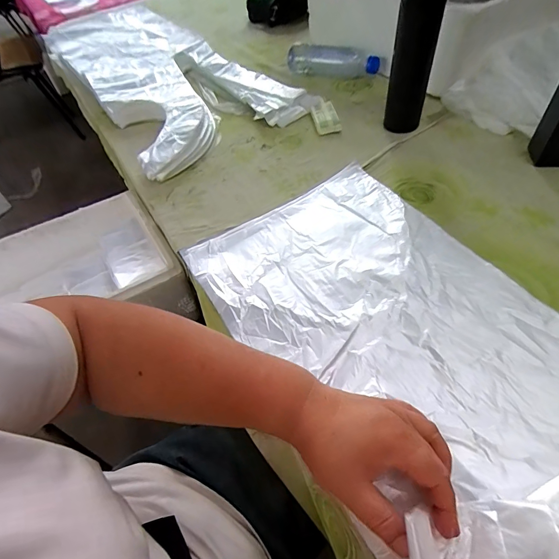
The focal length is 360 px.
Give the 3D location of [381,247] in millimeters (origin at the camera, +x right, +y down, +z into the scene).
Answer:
(135, -42, 473)

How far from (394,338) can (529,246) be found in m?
0.244

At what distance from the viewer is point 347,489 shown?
26.1cm

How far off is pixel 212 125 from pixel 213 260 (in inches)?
14.31

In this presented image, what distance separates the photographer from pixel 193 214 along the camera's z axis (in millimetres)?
586

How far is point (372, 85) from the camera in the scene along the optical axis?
0.779 m

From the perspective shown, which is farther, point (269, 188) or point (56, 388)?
point (269, 188)

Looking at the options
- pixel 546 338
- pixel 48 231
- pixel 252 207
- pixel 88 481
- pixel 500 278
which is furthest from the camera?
pixel 48 231

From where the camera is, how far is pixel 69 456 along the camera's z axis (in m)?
0.253

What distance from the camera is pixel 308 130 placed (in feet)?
2.308

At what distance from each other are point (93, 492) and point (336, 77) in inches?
34.07

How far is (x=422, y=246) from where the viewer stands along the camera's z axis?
46.4 cm

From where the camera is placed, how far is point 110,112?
80.2cm

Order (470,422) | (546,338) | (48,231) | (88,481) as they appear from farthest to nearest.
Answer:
(48,231), (546,338), (470,422), (88,481)

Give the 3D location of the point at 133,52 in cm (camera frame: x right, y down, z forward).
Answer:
(-39.2, -60.8, 98.3)

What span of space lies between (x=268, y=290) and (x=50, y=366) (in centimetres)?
24.9

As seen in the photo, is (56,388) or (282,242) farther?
(282,242)

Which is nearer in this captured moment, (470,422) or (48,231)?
(470,422)

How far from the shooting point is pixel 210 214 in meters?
0.578

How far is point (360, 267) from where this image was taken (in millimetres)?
457

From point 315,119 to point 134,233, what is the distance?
413 millimetres

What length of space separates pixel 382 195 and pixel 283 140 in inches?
10.24

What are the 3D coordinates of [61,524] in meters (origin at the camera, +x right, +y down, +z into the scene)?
(-0.121, 0.136, 0.200)
